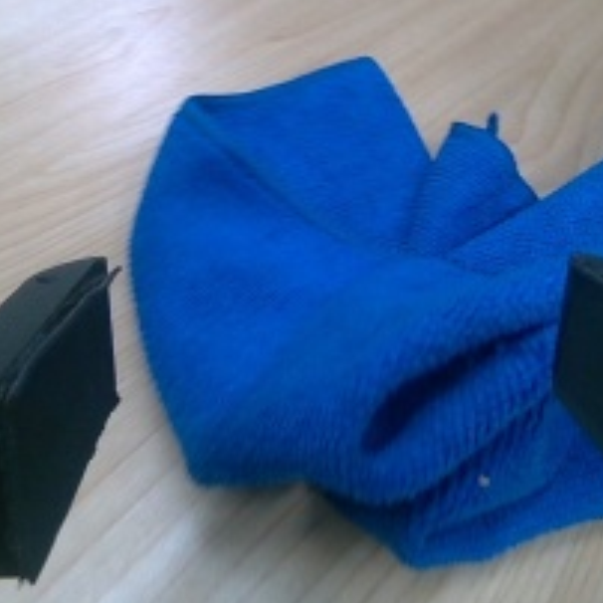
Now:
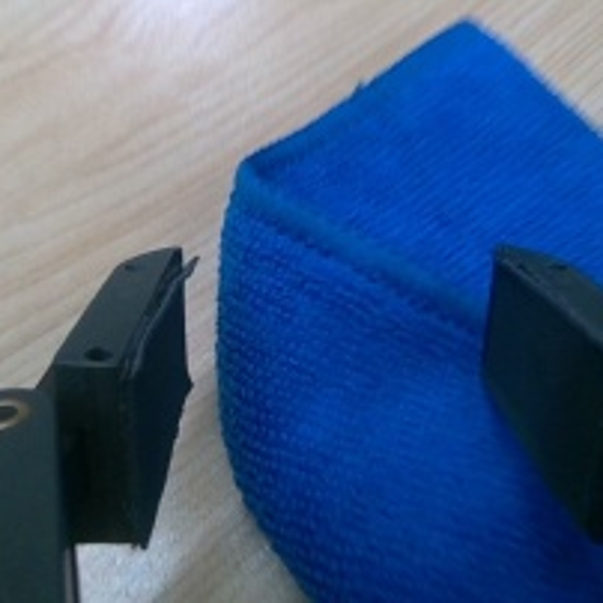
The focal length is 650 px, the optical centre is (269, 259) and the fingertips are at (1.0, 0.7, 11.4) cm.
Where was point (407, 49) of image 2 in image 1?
[320, 66]
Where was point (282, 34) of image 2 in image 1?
[240, 59]
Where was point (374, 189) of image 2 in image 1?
[277, 134]
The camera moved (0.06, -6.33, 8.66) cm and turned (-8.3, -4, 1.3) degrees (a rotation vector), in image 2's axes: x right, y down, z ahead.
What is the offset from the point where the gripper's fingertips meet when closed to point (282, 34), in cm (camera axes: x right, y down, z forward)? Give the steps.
Match in image 1: (240, 59)
Lens distortion: small
Without the rotation = (240, 59) rotated by (8.3, 4, -1.3) degrees = (279, -49)
Disparity in y = -49 − 34 = -83 px
Pixels from centre = -49 − 259 = -308 px
Depth = (focal length × move down − pixels from centre × move ahead) / disparity = (650 × (-6.33) − (-308) × 8.66) / (-83) = (-4114.5 − (-2667.28)) / (-83) = -1447.22 / (-83) = 17.4 cm
Right of the camera = (x − centre x) × depth / focal length = (282 − 269) × 17.4 / 650 = 0.3 cm
Down from the camera = (y − centre y) × depth / focal length = (34 − 259) × 17.4 / 650 = -6.0 cm
From the fingertips = (right, down, depth) − fingertips = (0.3, -6.0, 17.4) − (1.0, 0.7, 11.4) = (-0.7, -6.7, 6.0) cm
Between the fingers? no
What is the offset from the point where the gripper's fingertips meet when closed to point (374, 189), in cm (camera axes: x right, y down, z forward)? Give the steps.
Match in image 1: (277, 134)
Lens distortion: small
Without the rotation = (277, 134) rotated by (8.3, 4, -1.3) degrees = (320, 32)
Disparity in y = 32 − 189 = -157 px
Pixels from centre = 32 − 259 = -227 px
Depth = (focal length × move down − pixels from centre × move ahead) / disparity = (650 × (-6.33) − (-227) × 8.66) / (-157) = (-4114.5 − (-1965.82)) / (-157) = -2148.68 / (-157) = 13.7 cm
Right of the camera = (x − centre x) × depth / focal length = (374 − 269) × 13.7 / 650 = 2.2 cm
Down from the camera = (y − centre y) × depth / focal length = (189 − 259) × 13.7 / 650 = -1.5 cm
From the fingertips = (right, down, depth) − fingertips = (2.2, -1.5, 13.7) − (1.0, 0.7, 11.4) = (1.2, -2.2, 2.3) cm
Between the fingers? no
